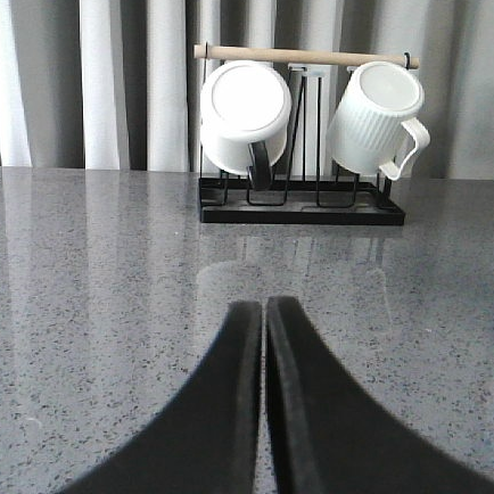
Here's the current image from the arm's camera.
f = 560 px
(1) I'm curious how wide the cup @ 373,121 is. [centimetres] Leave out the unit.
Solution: 9.9
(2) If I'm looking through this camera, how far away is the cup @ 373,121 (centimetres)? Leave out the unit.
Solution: 55.4
